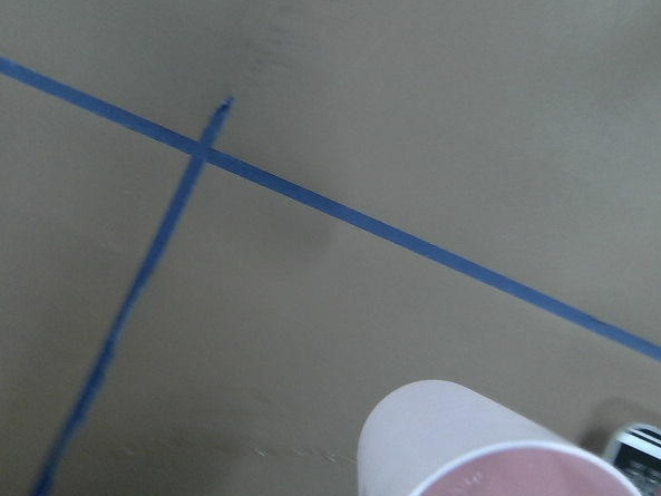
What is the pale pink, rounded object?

It looks like a cup.

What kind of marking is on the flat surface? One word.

Lines

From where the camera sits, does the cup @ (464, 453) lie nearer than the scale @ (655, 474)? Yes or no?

yes

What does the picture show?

A pale pink cup and part of a small light-coloured object with a dark panel are seen near the bottom of a dull grey-brown surface crossed by two blue lines.

